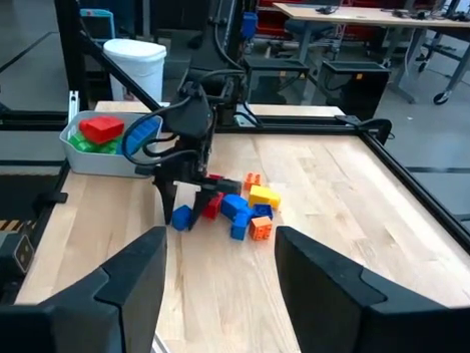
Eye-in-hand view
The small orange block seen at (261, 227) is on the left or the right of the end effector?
Right.
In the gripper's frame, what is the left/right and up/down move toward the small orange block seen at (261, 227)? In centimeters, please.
Right 10.7 cm, down 20.5 cm.
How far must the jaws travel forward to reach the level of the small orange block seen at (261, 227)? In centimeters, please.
38.3 cm.
